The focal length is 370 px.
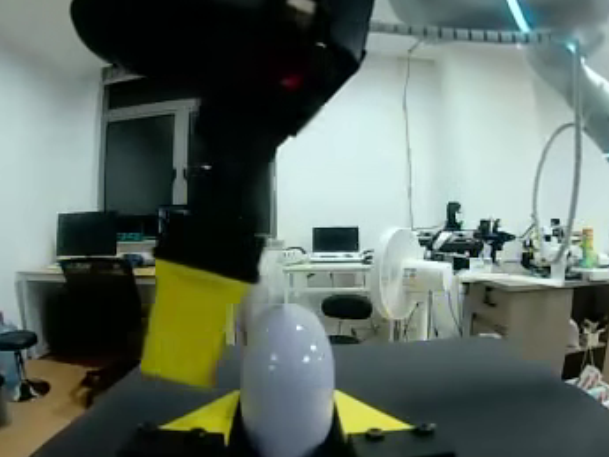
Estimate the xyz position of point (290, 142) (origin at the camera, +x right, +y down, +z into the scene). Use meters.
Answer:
(-0.111, -0.710, 2.992)

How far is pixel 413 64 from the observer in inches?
117.03

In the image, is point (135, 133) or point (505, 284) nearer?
point (505, 284)

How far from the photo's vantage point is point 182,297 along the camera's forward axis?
3.87 inches

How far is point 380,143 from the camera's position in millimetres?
2978

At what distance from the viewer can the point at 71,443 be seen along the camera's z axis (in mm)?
292

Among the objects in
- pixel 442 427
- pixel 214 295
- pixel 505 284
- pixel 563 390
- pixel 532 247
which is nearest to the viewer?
pixel 214 295

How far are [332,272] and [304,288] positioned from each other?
13.88 inches

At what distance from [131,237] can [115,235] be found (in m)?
0.387

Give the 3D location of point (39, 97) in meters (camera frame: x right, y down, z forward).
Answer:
(-2.128, -1.118, 2.334)

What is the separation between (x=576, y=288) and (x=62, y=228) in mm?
3437

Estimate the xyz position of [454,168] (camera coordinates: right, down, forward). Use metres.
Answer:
(1.253, -0.513, 2.909)

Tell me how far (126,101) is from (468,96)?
3093 millimetres

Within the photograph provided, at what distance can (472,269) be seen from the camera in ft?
5.857

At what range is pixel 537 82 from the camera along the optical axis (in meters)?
2.792

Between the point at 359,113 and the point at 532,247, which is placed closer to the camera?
the point at 532,247

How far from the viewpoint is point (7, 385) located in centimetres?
156.8

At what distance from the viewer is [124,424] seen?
0.356 metres

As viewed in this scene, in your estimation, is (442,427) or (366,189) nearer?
(442,427)

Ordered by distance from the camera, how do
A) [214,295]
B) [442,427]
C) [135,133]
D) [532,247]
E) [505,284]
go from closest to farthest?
[214,295]
[442,427]
[505,284]
[532,247]
[135,133]

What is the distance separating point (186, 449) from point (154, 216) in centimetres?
327.2

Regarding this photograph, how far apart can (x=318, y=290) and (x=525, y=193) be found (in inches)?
77.75

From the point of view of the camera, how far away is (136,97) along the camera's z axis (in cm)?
309.3
